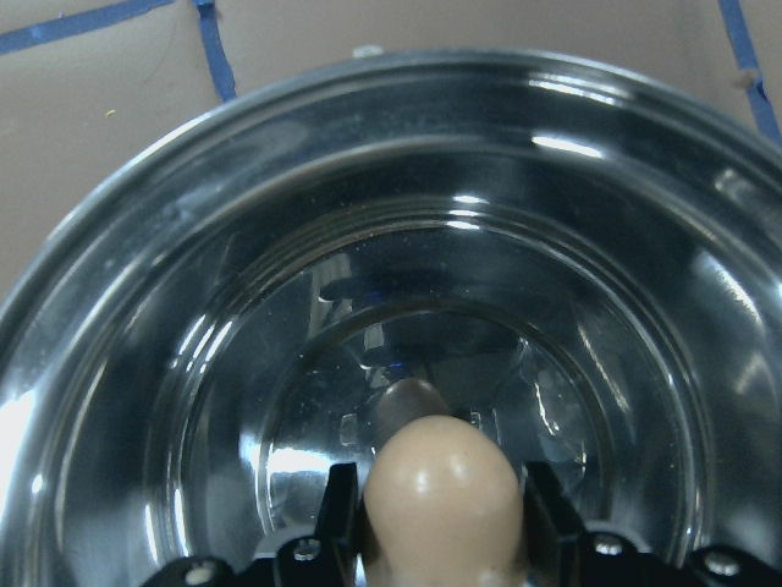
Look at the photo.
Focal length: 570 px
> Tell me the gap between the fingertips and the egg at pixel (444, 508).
Around 3.0 centimeters, I'd say.
